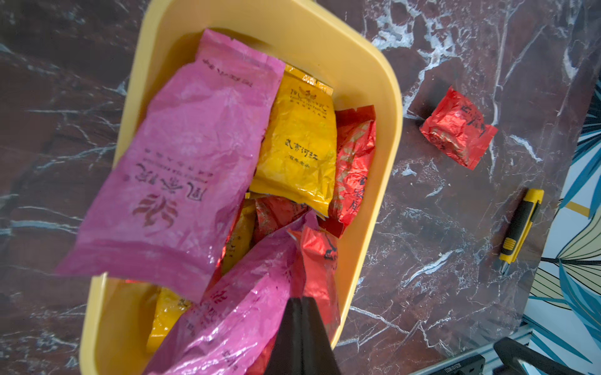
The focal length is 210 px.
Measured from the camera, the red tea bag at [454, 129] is 23.9 centimeters away.
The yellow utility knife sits 37.0 centimeters from the camera.
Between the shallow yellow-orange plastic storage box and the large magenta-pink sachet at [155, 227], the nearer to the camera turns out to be the large magenta-pink sachet.
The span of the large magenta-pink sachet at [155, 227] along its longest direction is 13.3 centimeters.
